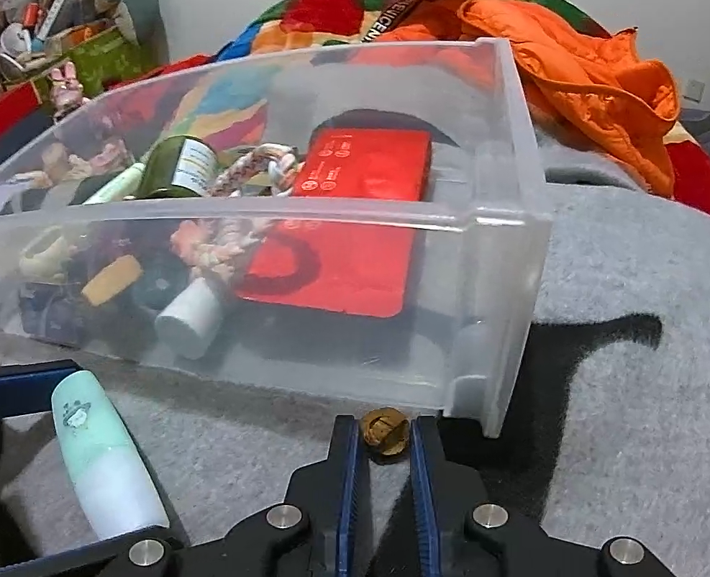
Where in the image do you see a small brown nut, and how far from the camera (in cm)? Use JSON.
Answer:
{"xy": [383, 430], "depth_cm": 11.9}

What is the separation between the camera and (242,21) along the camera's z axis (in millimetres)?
1544

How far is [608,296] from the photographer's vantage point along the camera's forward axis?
14.7 centimetres

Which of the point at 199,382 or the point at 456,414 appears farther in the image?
the point at 199,382

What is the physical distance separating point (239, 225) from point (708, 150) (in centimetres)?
169.3

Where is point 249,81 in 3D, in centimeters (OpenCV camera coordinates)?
(-6.0, -11.6, 22.5)

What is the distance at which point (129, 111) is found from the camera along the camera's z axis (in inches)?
10.03

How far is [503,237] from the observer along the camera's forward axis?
2.90 inches

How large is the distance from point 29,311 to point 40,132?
1244mm

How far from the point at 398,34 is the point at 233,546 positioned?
1.679ft

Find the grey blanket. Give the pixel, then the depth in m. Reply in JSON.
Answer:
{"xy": [675, 419], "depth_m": 0.110}

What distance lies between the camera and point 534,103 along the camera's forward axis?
358 mm

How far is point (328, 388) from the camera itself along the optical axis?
0.133 metres

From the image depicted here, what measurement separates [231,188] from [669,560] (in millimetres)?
224

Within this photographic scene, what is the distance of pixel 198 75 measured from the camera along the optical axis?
0.228m

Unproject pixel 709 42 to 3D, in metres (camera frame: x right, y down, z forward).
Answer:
(1.354, -1.011, 1.115)

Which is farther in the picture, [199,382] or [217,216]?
[199,382]

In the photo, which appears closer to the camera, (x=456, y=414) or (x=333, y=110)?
(x=456, y=414)

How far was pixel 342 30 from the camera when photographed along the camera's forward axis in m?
0.692

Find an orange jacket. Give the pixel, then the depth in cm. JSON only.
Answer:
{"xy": [588, 60], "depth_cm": 39.6}
